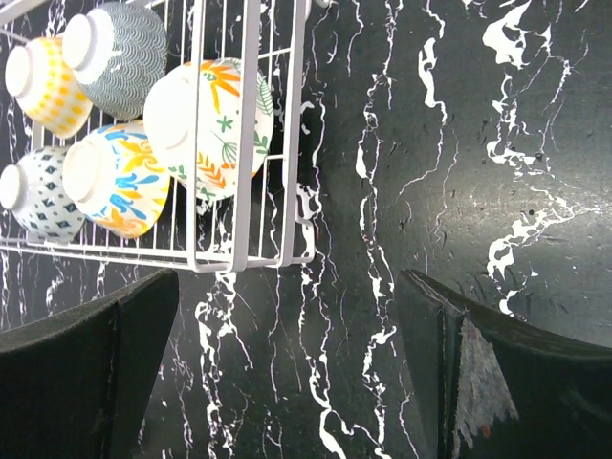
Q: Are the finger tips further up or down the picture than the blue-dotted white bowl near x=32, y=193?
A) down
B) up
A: A)
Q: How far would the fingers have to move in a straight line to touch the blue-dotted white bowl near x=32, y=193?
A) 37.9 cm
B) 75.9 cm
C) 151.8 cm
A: A)
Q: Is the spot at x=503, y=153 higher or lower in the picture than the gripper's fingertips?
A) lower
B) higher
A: B)
